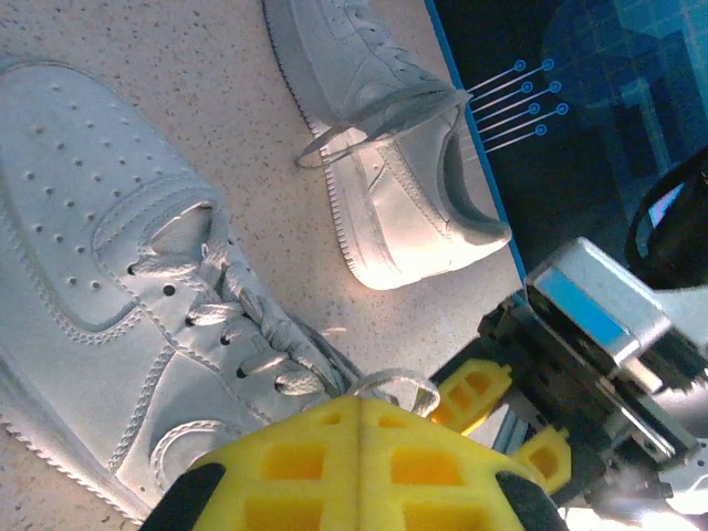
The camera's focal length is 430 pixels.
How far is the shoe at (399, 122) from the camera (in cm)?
31.1
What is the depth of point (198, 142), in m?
0.256
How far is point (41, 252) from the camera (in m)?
0.140
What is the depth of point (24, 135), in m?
0.142
